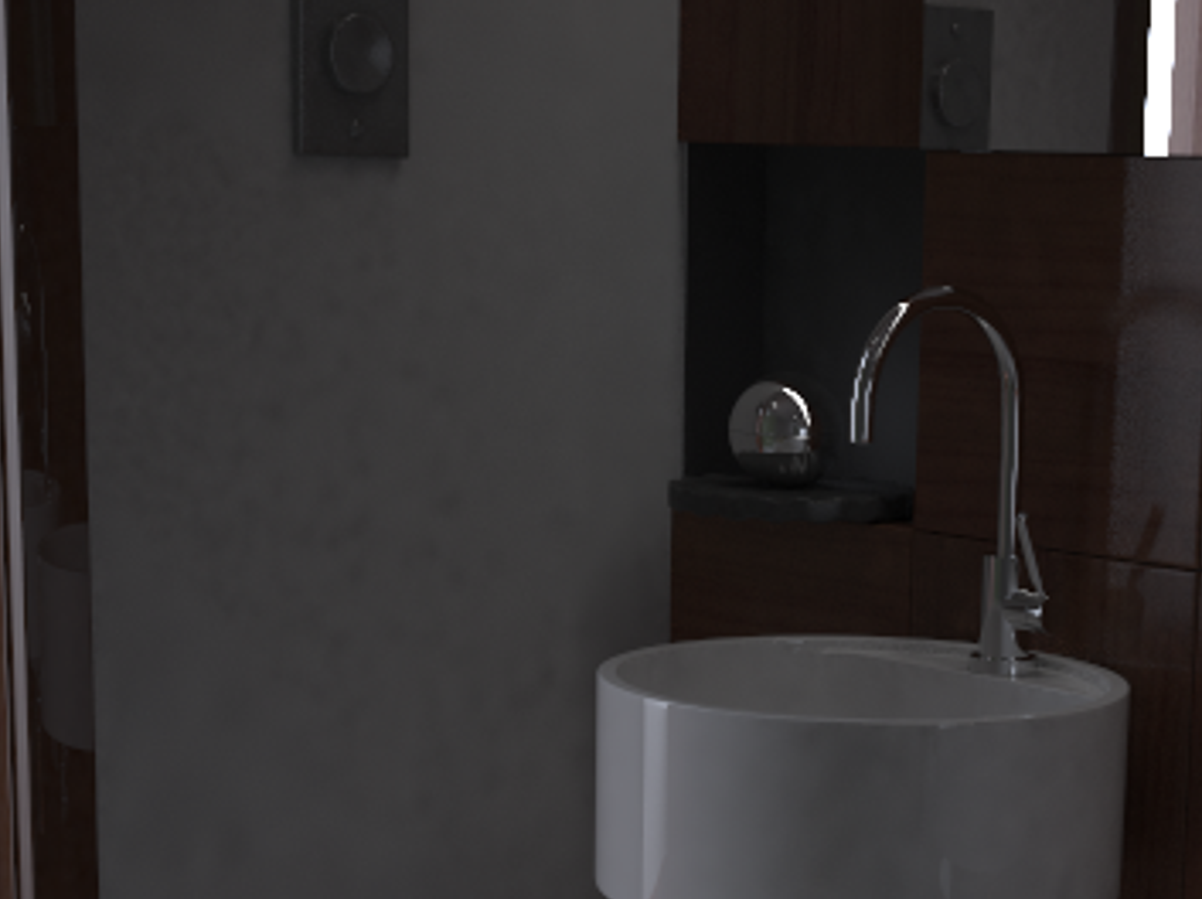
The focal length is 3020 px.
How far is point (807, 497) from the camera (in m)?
2.682
